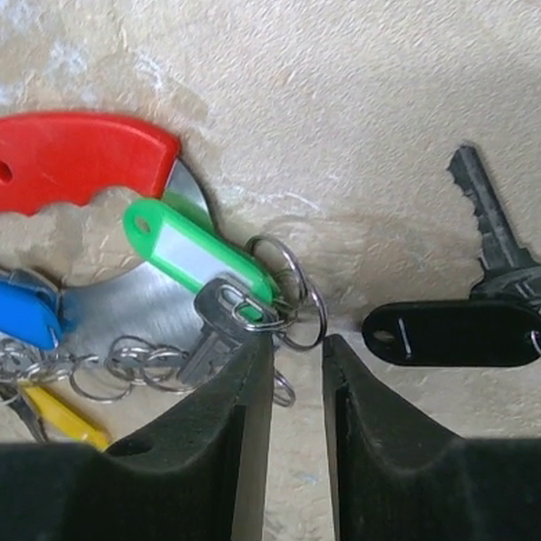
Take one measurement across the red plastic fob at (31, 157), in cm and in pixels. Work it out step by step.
Actual size: about 2.8 cm
Endpoints: (22, 114), (42, 208)
Size in pixels = sqrt((42 - 22)^2 + (208 - 114)^2) = 96 px
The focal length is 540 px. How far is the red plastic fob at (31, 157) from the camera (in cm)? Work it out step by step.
Depth = focal length * actual size / size in pixels = 540 * 2.8 / 96 = 15.8 cm
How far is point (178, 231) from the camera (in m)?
0.149
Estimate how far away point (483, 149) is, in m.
0.120
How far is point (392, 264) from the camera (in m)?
0.142
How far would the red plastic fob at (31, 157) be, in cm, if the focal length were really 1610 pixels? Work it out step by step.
Depth = focal length * actual size / size in pixels = 1610 * 2.8 / 96 = 47.0 cm
